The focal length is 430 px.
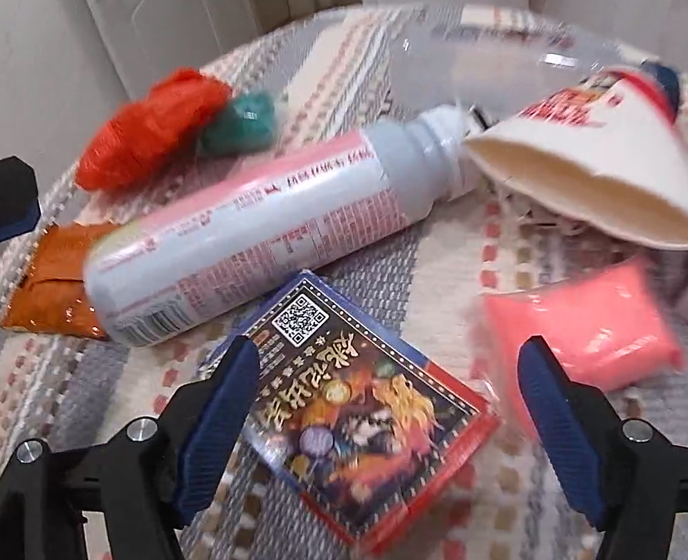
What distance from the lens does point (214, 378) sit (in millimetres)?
97

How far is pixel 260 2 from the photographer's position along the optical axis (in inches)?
98.03

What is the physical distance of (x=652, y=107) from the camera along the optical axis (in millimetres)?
123

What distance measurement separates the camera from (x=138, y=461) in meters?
0.07

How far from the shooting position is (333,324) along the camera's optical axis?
0.14 m

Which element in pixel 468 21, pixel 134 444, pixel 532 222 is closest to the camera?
pixel 134 444

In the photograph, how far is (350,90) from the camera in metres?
0.27

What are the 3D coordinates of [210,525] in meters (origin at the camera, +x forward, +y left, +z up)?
(0.125, 0.048, -0.085)

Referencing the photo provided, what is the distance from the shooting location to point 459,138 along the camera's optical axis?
0.499 feet

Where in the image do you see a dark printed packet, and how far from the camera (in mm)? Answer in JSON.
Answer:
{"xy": [366, 412], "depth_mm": 119}

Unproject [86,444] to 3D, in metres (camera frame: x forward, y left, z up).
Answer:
(0.155, 0.115, -0.075)

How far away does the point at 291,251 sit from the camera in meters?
0.15

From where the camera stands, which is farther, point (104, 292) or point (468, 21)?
point (468, 21)

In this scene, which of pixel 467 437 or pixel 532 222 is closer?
pixel 467 437

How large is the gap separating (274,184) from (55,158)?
150.6cm

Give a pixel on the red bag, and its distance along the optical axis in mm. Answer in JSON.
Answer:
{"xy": [151, 128], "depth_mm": 200}

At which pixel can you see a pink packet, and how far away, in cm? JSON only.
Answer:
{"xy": [587, 329], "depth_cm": 11.6}

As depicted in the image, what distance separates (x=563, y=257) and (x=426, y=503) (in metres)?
0.11

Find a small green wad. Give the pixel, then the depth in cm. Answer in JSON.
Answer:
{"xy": [245, 125], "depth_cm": 24.1}

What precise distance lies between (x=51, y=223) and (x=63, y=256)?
0.07 meters

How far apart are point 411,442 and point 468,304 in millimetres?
65
